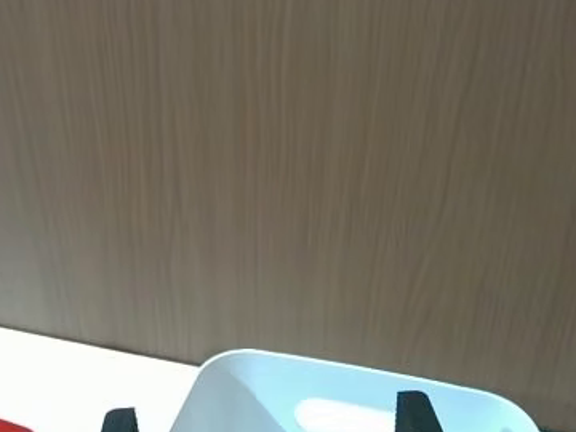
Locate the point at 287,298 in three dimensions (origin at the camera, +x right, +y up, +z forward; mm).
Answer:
(-1, -64, 493)

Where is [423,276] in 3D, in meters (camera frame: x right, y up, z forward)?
(0.096, -0.043, 0.456)

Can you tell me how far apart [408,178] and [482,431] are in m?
0.163

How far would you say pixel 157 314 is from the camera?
20.91 inches

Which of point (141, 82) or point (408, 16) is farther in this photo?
point (141, 82)

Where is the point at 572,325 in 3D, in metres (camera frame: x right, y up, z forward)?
(0.198, -0.077, 0.450)

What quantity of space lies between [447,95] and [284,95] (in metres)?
0.102

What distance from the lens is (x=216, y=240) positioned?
480mm

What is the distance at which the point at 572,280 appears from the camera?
1.420ft

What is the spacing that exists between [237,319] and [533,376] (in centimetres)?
23.0

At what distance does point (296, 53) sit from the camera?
396 millimetres

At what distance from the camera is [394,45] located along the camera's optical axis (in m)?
0.382

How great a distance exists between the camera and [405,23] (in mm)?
374

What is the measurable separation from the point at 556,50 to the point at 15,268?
1.480 feet

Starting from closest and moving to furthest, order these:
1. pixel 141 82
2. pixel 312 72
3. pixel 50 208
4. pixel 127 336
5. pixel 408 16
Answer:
pixel 408 16
pixel 312 72
pixel 141 82
pixel 50 208
pixel 127 336

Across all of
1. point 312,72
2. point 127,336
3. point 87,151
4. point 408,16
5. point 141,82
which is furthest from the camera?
point 127,336

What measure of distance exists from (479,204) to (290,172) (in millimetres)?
127

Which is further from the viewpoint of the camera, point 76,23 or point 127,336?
point 127,336

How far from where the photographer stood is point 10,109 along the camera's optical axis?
462mm

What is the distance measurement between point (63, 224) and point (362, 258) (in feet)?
0.794

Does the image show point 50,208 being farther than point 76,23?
Yes

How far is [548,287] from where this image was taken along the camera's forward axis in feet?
1.440

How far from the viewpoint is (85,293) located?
0.537 m
